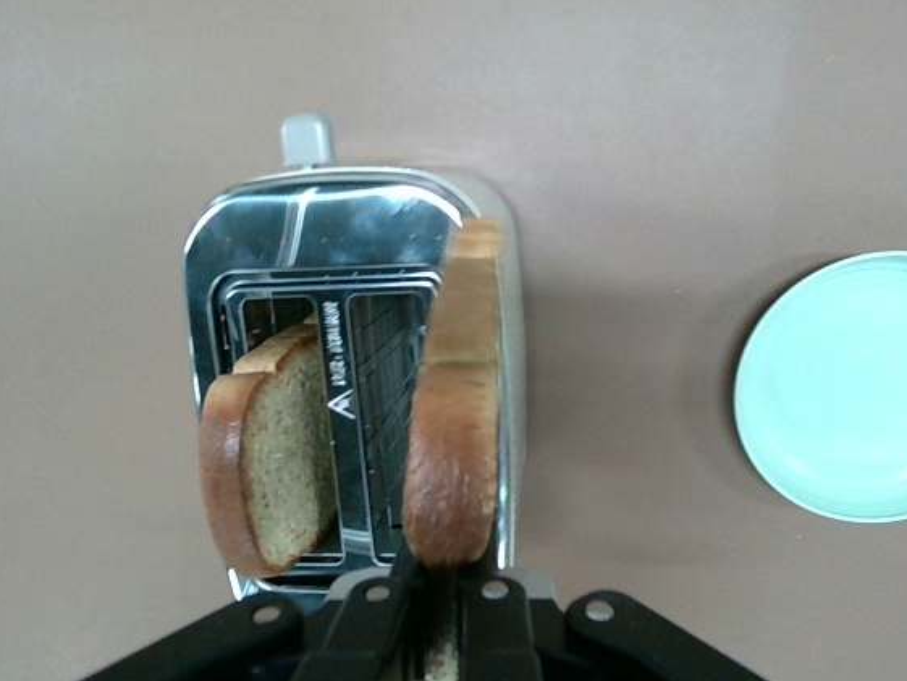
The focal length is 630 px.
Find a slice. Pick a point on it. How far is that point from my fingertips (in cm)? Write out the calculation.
Where the fingertips would meet: at (450, 541), depth ~ 16.4 cm
Slice: at (453, 395), depth ~ 12.6 cm
Forward = object depth - fingertip depth = 12.6 - 16.4 = -3.8 cm
Right of the fingertips ~ 0.3 cm
Down from the fingertips ~ -4.4 cm
Total distance = sqrt(forward**2 + right**2 + down**2) = sqrt((-3.8)**2 + 0.3**2 + (-4.4)**2) = 5.8 cm
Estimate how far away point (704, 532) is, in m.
0.490
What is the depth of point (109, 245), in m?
0.487
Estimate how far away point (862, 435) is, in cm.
45.7
